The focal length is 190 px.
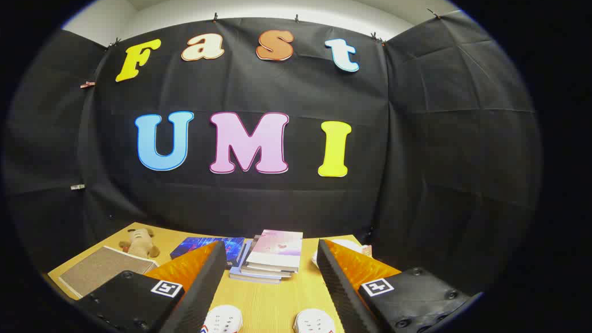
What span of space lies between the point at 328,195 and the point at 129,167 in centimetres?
108.3

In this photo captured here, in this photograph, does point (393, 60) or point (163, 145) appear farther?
point (393, 60)

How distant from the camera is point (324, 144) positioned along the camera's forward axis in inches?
34.89

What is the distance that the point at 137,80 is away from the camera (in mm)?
664

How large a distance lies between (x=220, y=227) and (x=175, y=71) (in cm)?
97.1

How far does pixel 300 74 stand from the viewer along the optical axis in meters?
0.841

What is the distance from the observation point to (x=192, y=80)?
736 mm

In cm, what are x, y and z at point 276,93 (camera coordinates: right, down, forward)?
(-8.3, -40.0, 82.5)

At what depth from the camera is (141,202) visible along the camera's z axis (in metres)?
0.739

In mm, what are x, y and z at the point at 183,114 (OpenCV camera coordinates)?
(-525, -287, 744)

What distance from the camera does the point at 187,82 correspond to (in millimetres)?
732

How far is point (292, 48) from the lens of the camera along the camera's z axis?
821mm

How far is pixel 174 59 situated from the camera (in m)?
0.700

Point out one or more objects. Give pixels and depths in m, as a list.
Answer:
- light wooden table (270,302): 0.377 m

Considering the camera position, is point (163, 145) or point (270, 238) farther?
point (163, 145)

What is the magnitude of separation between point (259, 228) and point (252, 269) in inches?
15.62

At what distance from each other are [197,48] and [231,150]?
710 mm
